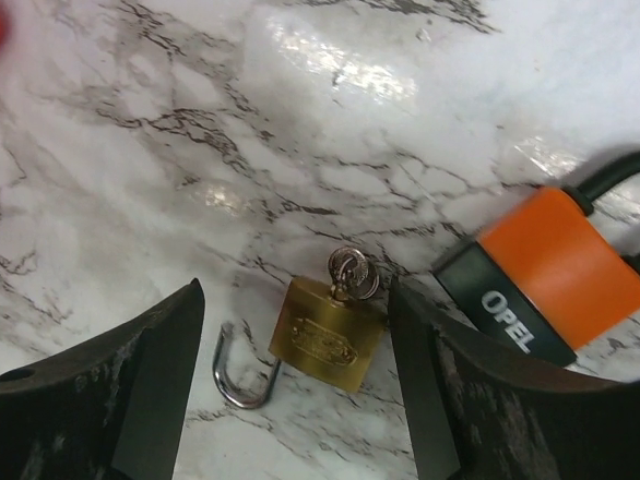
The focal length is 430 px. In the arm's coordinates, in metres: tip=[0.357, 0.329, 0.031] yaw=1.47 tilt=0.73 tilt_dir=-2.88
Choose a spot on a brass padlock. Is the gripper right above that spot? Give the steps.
Brass padlock: pixel (329, 331)
Spot straight below the gripper: (297, 292)
Error right in the image ≈ 0.011 m
Error up in the image ≈ -0.012 m
Image right, in the arm's axes = (cos(yaw), sin(yaw)) = (cos(1.47), sin(1.47)) = (0.101, 0.995)
Image up, in the arm's axes = (-sin(yaw), cos(yaw)) = (-0.995, 0.101)
Move = error right × image right + error up × image up = 0.011 × (0.101, 0.995) + (-0.012) × (-0.995, 0.101) = (0.013, 0.010) m
Target = tip + move = (0.357, 0.329) + (0.013, 0.010) = (0.370, 0.339) m
Distance to move = √(0.013² + 0.010²) = 0.016 m
Lined up (within 0.02 m)? 0.016 < 0.02, so yes
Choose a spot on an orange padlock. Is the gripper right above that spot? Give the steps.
Orange padlock: pixel (541, 284)
Spot straight below the gripper: (297, 292)
Error right in the image ≈ 0.075 m
Error up in the image ≈ 0.013 m
Image right, in the arm's axes = (cos(yaw), sin(yaw)) = (cos(1.47), sin(1.47)) = (0.101, 0.995)
Image up, in the arm's axes = (-sin(yaw), cos(yaw)) = (-0.995, 0.101)
Move = error right × image right + error up × image up = 0.075 × (0.101, 0.995) + 0.013 × (-0.995, 0.101) = (-0.005, 0.076) m
Target = tip + move = (0.357, 0.329) + (-0.005, 0.076) = (0.352, 0.405) m
Distance to move = √((-0.005)² + 0.076²) = 0.076 m
Lined up (within 0.02 m)? 0.076 ≥ 0.02, so no
